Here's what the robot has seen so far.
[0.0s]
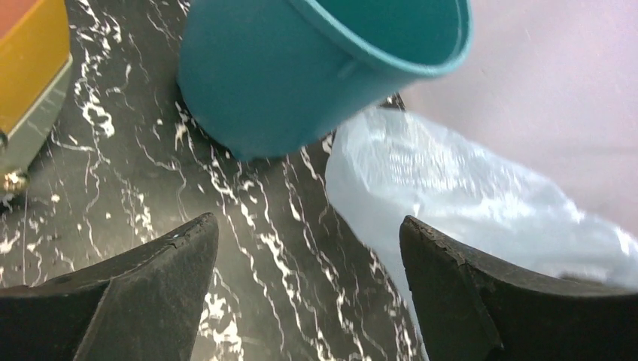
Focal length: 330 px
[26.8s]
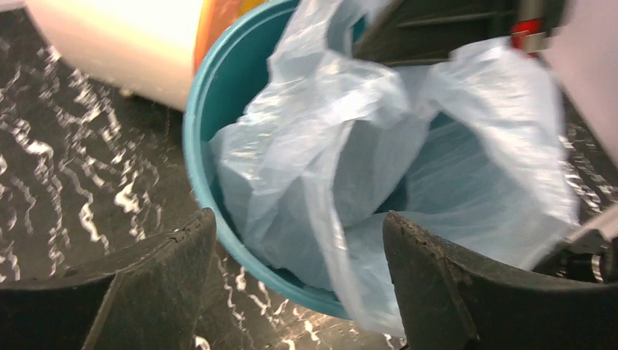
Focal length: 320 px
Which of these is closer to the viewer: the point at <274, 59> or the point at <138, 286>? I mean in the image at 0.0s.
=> The point at <138, 286>
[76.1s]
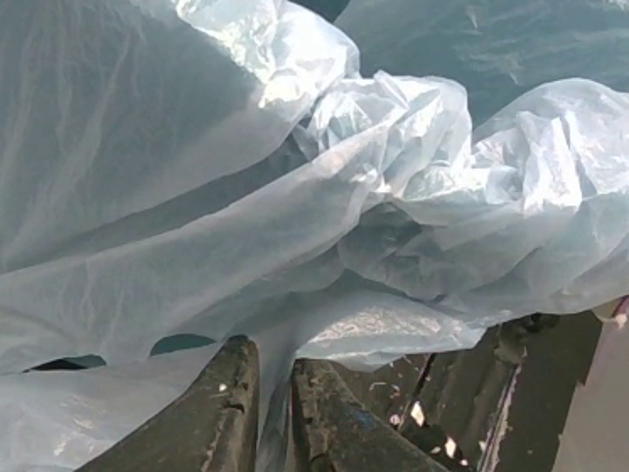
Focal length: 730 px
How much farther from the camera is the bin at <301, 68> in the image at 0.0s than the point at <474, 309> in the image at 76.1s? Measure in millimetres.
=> 106 mm
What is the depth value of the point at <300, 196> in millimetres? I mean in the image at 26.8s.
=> 173 mm
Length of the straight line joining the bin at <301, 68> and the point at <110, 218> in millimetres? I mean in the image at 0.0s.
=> 258 mm
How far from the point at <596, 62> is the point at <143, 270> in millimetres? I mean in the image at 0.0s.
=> 615 mm
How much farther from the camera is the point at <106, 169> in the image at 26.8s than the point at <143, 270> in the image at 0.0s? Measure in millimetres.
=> 352 mm
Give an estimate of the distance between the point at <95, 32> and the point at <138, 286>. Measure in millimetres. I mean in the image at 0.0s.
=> 425 mm
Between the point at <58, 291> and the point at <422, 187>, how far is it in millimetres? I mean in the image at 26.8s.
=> 291 mm
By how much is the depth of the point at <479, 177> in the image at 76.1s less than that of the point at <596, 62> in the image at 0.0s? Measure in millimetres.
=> 335 mm
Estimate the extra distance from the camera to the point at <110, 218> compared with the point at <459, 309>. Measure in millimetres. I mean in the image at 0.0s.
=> 250 mm
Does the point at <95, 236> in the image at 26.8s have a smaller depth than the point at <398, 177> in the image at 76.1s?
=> No
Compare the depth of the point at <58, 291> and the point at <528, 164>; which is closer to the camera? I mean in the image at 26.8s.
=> The point at <58, 291>
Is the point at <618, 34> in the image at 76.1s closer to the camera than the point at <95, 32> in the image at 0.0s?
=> Yes
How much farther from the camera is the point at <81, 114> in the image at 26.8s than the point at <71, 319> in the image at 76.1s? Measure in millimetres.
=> 284 mm
